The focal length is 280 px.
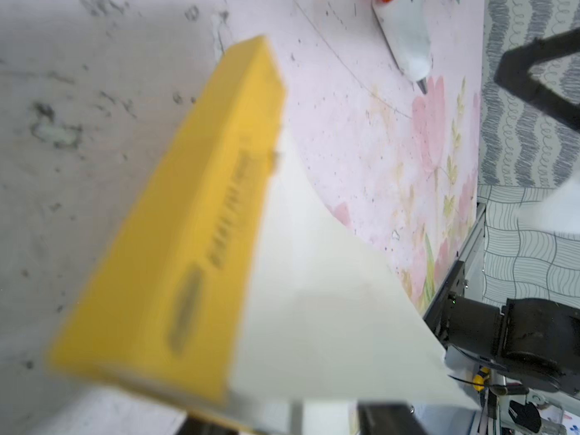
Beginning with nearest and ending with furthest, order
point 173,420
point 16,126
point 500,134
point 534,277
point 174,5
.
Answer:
point 16,126 → point 174,5 → point 173,420 → point 500,134 → point 534,277

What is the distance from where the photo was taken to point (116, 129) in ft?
0.301

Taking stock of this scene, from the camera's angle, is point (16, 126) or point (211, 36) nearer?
point (16, 126)

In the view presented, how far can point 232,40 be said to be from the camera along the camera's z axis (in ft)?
0.383

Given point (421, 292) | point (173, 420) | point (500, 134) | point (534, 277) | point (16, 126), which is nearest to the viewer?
point (16, 126)

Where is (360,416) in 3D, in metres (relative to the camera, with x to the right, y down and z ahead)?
(0.021, 0.055, 0.084)

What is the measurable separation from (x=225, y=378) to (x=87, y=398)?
69mm

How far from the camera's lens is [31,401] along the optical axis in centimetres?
8.6

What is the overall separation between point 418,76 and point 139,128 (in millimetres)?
214

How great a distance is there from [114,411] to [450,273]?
0.444 m

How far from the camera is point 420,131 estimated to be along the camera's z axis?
10.94 inches

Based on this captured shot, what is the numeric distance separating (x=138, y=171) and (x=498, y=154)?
647 millimetres

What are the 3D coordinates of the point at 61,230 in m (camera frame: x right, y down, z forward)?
(-0.067, 0.004, 0.086)

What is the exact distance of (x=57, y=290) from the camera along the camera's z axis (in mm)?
87

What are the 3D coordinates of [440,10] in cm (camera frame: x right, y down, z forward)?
(15.8, -20.5, 28.2)

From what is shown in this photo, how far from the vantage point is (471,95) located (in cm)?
41.2

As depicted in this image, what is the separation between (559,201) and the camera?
85mm

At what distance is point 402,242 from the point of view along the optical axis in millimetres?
276

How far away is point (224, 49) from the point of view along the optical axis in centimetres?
11.5

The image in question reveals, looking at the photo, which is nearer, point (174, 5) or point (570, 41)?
point (174, 5)

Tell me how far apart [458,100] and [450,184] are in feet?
0.348

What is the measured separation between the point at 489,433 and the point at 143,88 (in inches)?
37.27

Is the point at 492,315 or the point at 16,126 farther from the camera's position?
the point at 492,315
